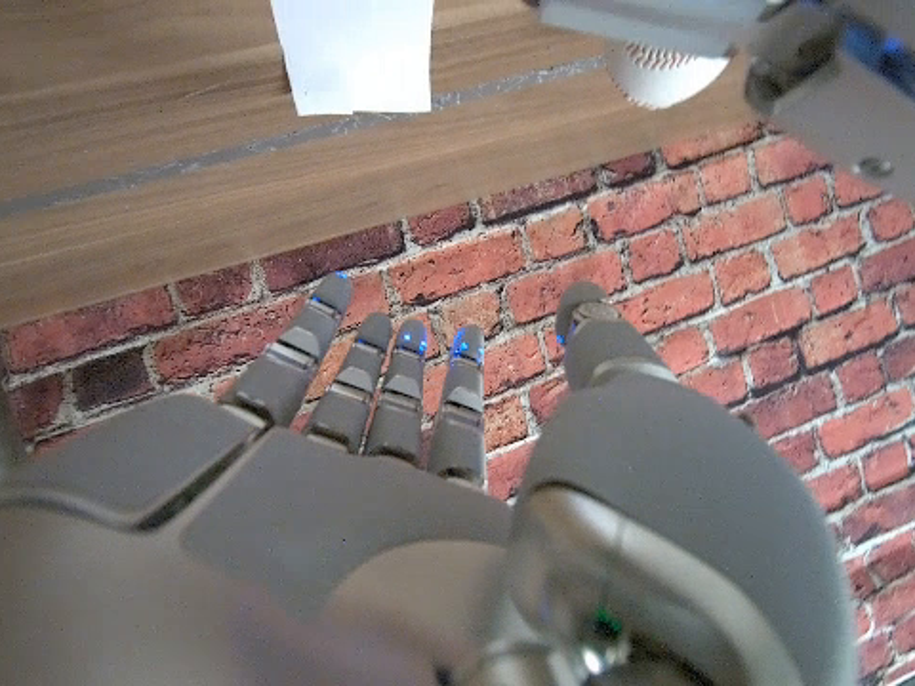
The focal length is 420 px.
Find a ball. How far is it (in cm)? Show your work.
Pixel: (670, 71)
Edge pixels: (610, 71), (706, 87)
Size in the image = √((706 − 610)² + (87 − 71)²) = 97 px
Actual size ≈ 5.4 cm
Distance = focal length × actual size / size in the image = 420 × 5.4 / 97 = 23.4 cm
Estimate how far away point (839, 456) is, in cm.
67.3
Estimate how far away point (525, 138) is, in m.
0.426
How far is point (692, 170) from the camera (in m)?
0.633
